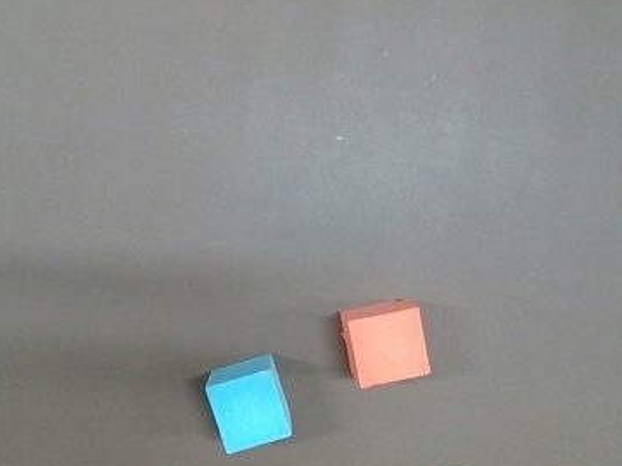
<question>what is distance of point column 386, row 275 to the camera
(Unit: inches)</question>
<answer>24 in</answer>
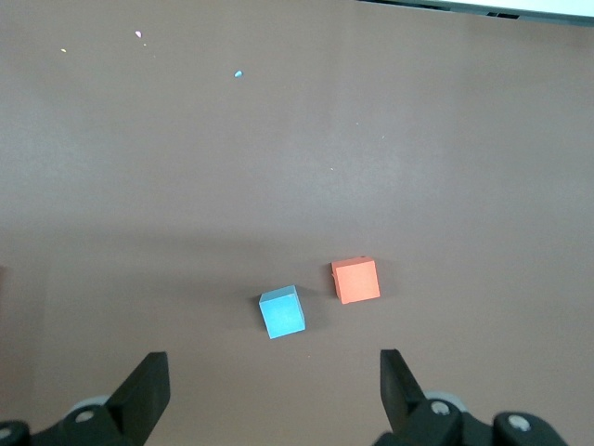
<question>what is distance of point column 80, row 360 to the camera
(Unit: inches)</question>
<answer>24 in</answer>
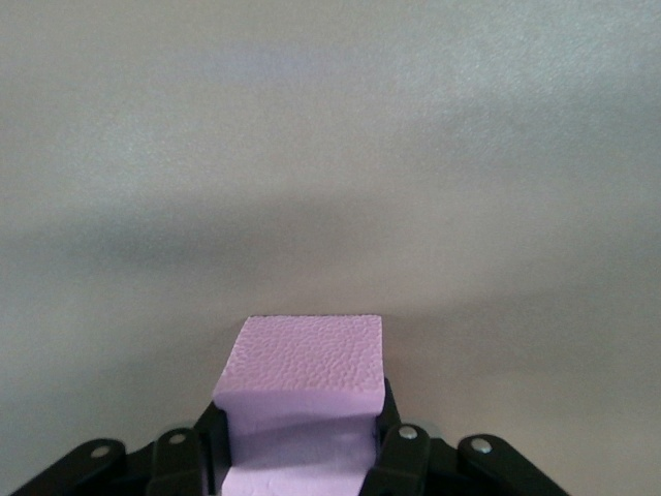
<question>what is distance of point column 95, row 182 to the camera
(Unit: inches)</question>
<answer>7 in</answer>
